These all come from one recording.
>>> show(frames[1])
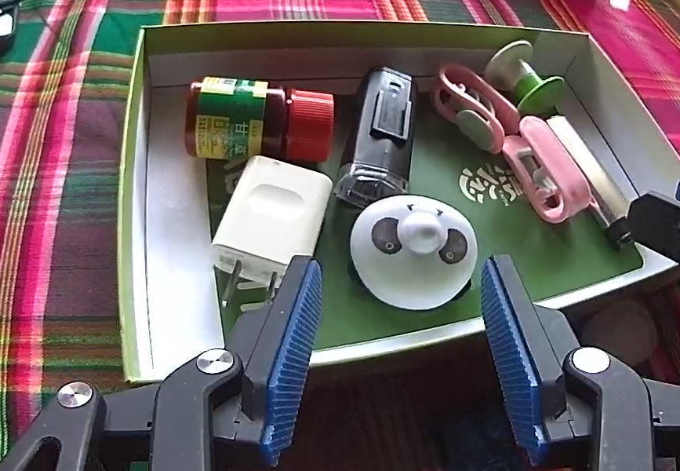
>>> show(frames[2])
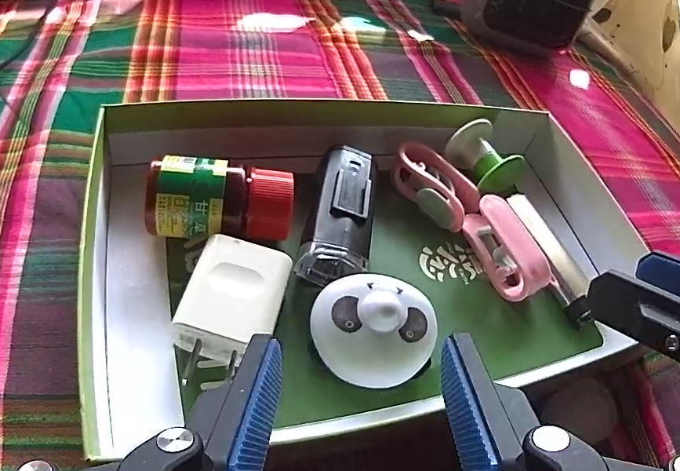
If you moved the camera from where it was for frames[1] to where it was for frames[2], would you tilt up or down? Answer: Up.
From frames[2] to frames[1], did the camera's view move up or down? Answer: Down.
